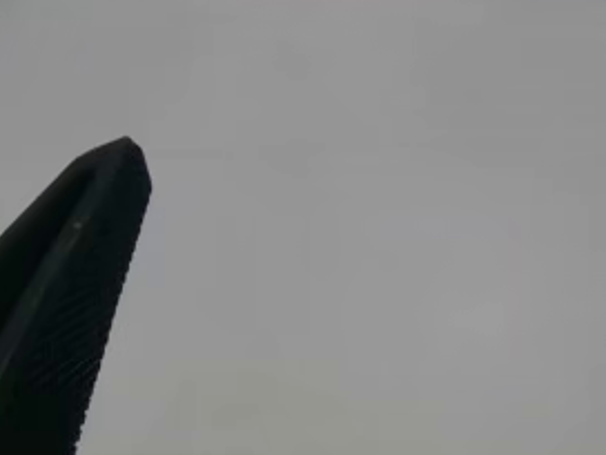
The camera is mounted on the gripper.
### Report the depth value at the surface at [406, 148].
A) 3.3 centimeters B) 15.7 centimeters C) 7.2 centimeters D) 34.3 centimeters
D)

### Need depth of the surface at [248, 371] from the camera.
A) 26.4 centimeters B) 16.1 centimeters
A)

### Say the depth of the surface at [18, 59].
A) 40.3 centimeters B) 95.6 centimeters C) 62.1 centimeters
A)

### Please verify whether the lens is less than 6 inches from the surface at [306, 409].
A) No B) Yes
A)

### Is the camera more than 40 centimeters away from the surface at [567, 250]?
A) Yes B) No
B)

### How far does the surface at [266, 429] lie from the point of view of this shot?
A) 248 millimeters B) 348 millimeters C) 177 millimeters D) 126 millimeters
A)

